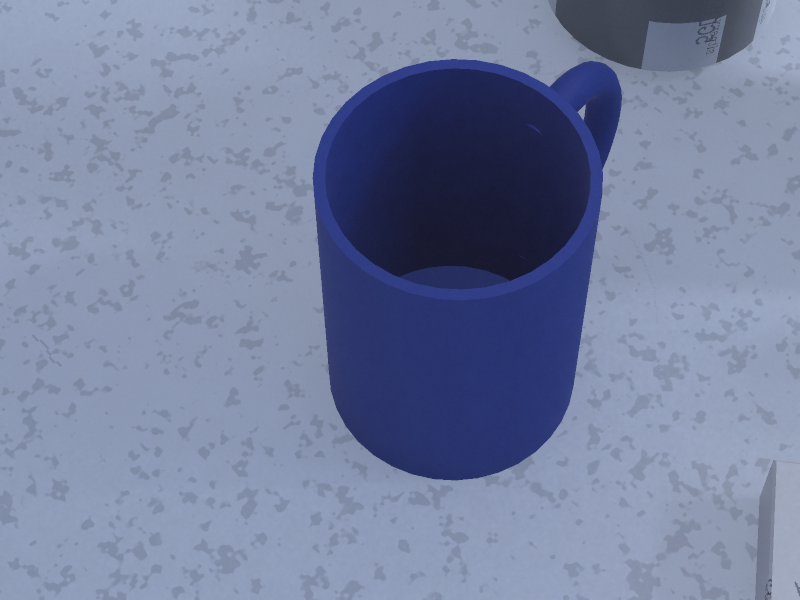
the mug width estimate (cm): 7.1
estimated depth of the mug (cm): 55.3
